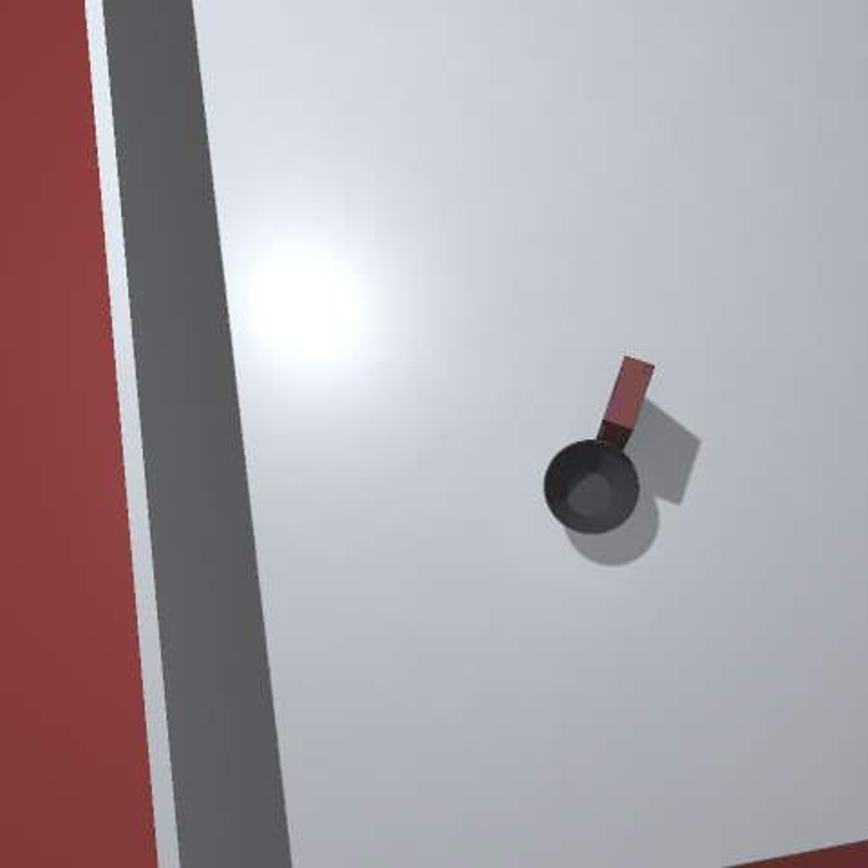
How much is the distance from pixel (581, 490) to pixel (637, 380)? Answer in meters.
0.161

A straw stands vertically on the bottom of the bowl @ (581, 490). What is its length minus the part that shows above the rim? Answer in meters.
0.049

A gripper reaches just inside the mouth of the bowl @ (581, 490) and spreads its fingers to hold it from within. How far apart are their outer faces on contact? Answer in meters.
0.102

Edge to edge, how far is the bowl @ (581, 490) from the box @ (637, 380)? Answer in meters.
0.006

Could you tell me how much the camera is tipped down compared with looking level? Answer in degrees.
76

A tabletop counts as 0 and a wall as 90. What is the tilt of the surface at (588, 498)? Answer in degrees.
0

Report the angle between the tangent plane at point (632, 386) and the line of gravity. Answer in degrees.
90

